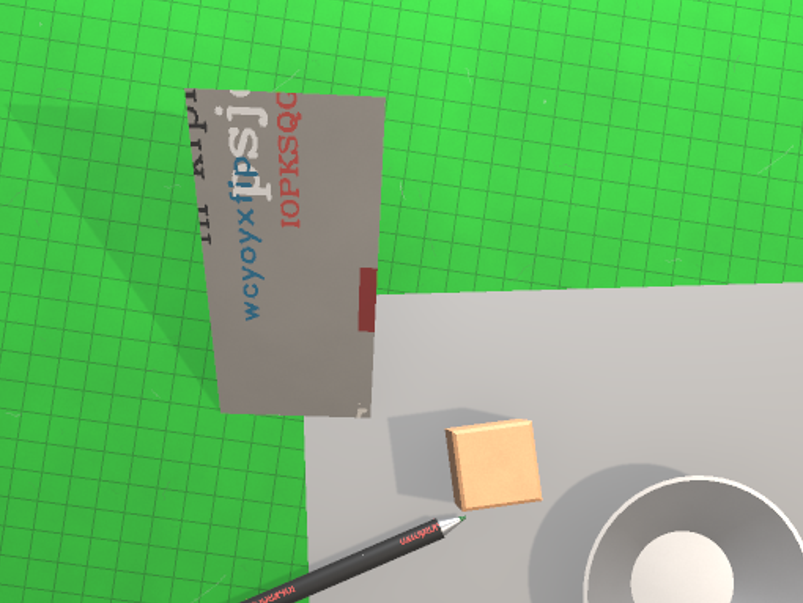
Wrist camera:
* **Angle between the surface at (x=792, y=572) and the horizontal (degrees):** 40
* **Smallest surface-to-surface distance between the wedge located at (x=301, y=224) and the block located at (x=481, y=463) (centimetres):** 2.9
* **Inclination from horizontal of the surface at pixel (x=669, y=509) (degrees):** 39
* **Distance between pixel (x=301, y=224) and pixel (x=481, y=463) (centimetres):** 10.7
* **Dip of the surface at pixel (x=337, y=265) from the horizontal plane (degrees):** 44
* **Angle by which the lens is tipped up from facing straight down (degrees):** 7
